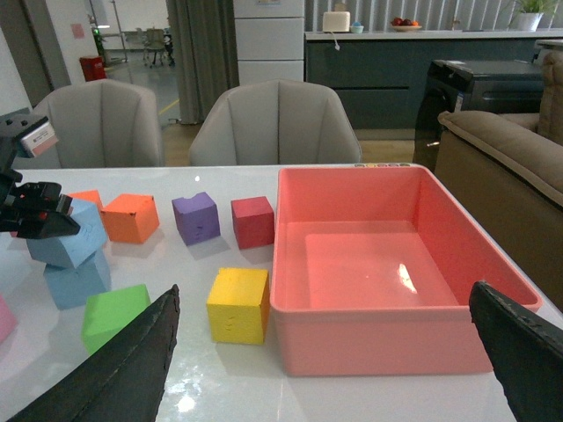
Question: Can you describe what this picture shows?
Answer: A robot gripper holds a block at the left of a white table that has several colored blocks and an open bin on it, with chairs and cabinets behind.

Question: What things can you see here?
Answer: Colored blocks, a bin, a table, chairs, robot grippers, cabinets, a couch

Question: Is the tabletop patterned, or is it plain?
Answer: The tabletop is plain white and a little shiny, with no obvious pattern.

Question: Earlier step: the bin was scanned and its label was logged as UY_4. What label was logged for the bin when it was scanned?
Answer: UY_4

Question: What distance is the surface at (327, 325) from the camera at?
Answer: Approximately 0.320 m.

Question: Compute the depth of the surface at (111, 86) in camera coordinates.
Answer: Approximately 1.025 m.

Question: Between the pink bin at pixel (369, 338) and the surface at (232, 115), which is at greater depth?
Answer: The surface at (232, 115).

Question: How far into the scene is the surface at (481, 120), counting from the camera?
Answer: Approximately 1.394 m.

